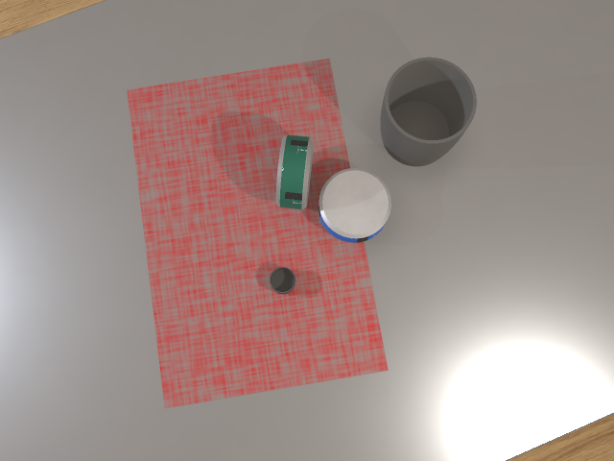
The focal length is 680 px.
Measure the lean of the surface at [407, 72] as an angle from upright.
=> 1°
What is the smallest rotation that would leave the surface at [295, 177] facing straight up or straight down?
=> 23°
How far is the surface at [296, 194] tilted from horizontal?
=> 52°
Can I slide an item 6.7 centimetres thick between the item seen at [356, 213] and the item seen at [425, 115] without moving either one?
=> no
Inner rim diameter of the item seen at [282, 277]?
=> 2.8 centimetres
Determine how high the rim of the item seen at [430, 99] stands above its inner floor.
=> 9.9 centimetres
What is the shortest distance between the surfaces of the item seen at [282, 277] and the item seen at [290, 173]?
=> 6.8 centimetres
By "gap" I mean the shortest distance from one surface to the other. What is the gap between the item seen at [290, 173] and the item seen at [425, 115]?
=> 8.2 centimetres
